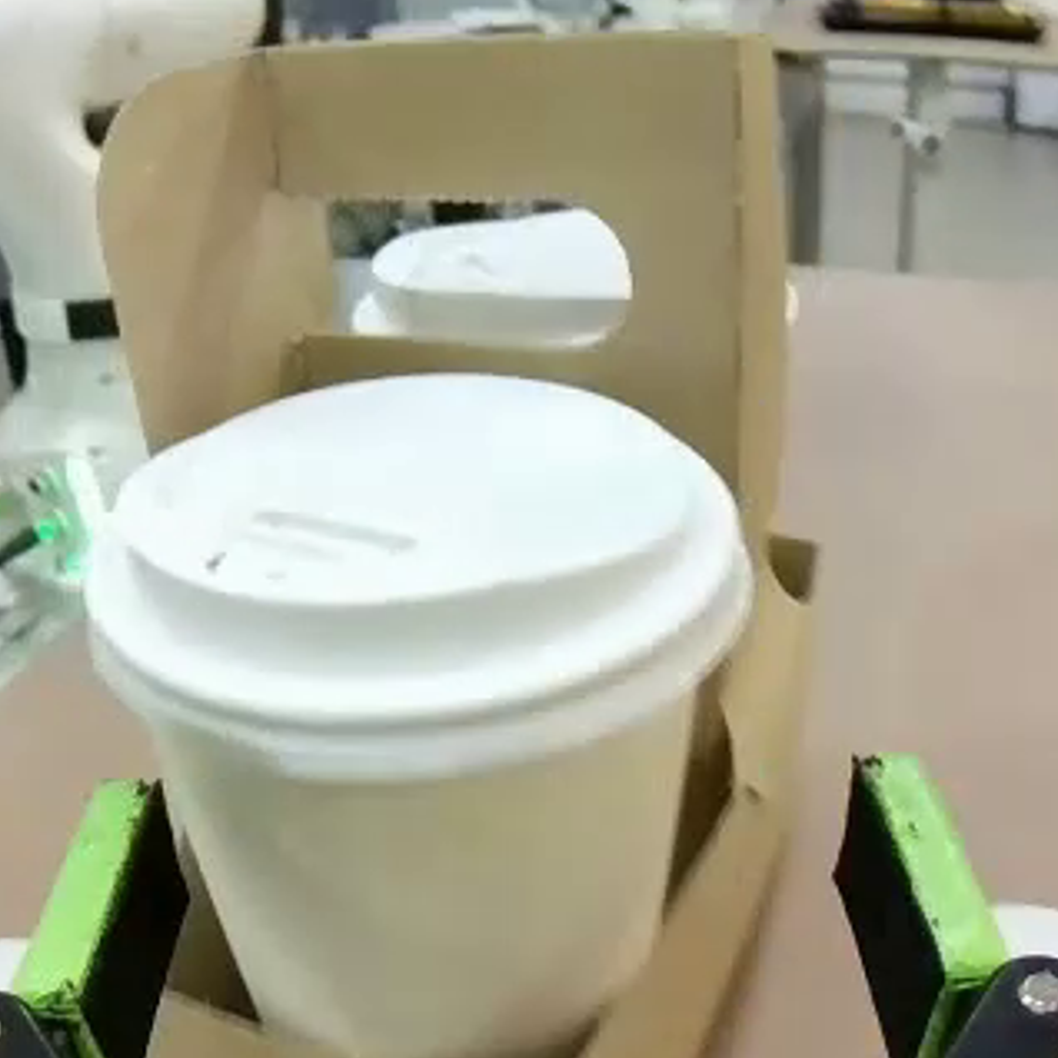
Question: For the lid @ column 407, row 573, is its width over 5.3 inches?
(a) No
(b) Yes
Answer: a

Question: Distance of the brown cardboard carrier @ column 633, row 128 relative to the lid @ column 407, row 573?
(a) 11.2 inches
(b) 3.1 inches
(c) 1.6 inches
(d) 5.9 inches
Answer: b

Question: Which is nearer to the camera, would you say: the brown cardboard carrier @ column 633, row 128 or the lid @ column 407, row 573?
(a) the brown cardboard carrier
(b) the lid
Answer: b

